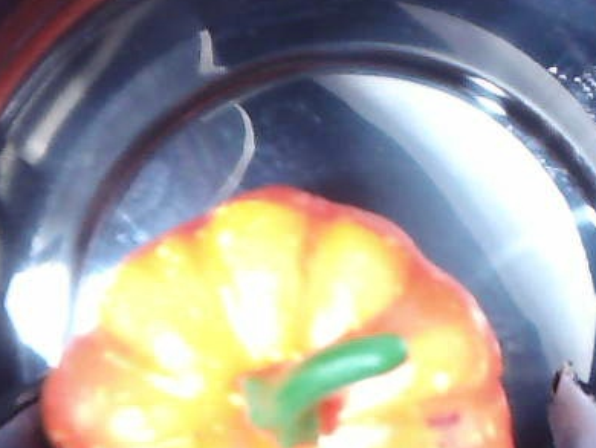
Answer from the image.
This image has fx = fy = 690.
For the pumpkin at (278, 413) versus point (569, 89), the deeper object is point (569, 89).
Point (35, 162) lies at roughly 14.7 cm from the camera.
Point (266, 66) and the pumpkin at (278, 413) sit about 9.7 cm from each other.
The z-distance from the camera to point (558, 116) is 15.6 cm.
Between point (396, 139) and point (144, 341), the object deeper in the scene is point (396, 139).
